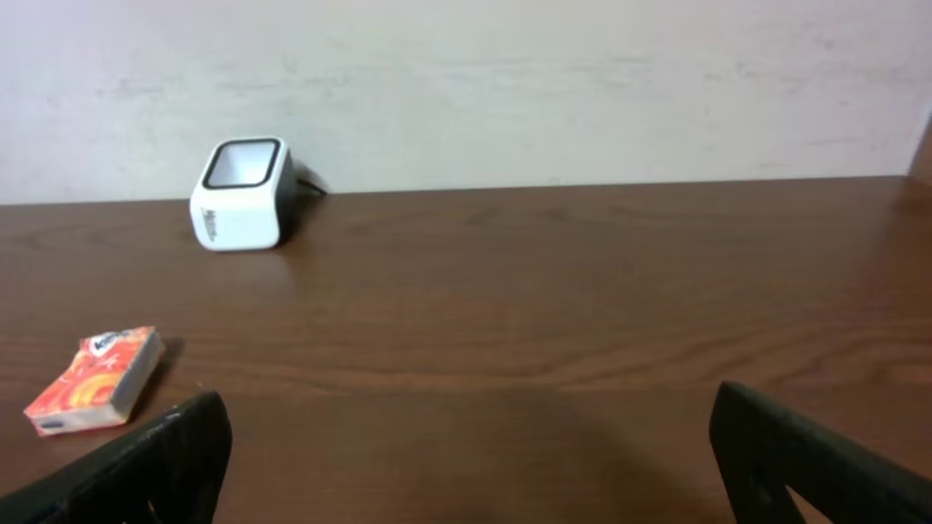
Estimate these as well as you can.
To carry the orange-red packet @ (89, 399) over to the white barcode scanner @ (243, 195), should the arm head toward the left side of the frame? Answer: no
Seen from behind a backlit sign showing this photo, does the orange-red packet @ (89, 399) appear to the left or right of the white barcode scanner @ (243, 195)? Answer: right
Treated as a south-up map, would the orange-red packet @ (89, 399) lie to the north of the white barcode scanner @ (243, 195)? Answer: yes
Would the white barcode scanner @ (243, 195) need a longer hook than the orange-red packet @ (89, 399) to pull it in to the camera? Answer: yes
